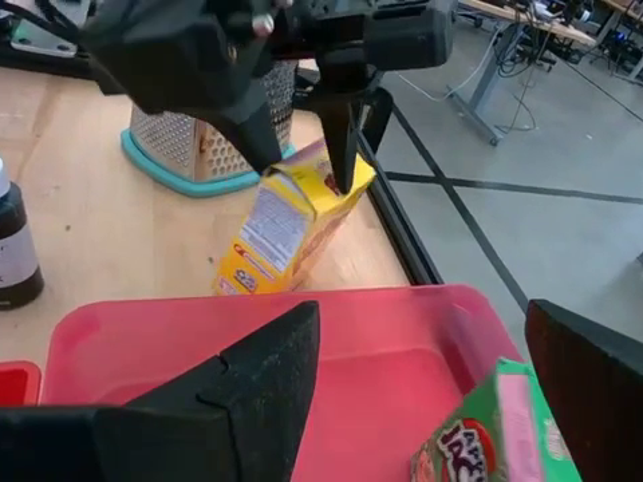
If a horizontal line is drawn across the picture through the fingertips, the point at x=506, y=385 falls below it.
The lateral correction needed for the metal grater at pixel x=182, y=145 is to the left.
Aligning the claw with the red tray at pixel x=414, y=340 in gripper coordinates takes 1.6 cm right and 13.2 cm down.
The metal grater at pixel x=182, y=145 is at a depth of 36.1 cm.
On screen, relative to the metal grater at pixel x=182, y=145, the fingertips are lower.
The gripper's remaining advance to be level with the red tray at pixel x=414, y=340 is 19.2 cm.
